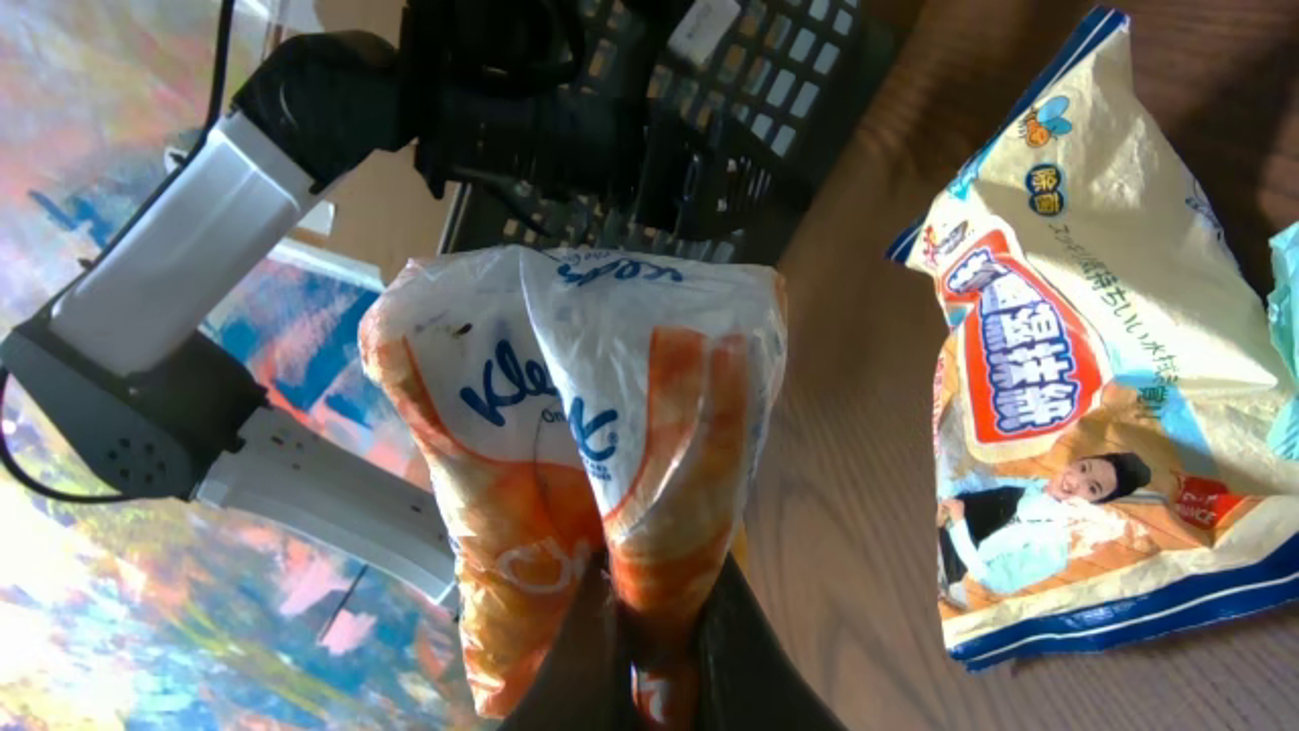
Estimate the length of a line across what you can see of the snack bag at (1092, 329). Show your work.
Physical size ≈ 19.8 cm
Opposite edges: (1056, 59), (1135, 638)
Apparent size = √((1135 - 1056)² + (638 - 59)²) = 584 px
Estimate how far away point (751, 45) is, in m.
0.498
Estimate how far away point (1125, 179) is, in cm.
22.6
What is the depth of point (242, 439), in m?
0.432
